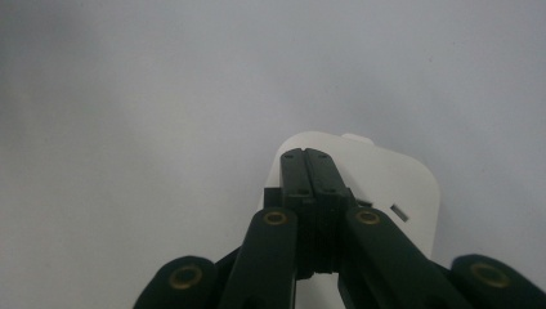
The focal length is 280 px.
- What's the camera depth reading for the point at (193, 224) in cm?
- 14.3 cm
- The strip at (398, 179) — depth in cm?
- 11.1 cm
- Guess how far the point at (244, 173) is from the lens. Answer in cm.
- 14.9 cm
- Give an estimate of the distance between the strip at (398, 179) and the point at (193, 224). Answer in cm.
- 9.9 cm
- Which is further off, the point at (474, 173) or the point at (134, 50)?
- the point at (134, 50)
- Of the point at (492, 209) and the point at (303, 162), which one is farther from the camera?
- the point at (492, 209)
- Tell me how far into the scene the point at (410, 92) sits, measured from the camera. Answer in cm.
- 15.7 cm
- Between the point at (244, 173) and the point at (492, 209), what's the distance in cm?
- 12.5 cm
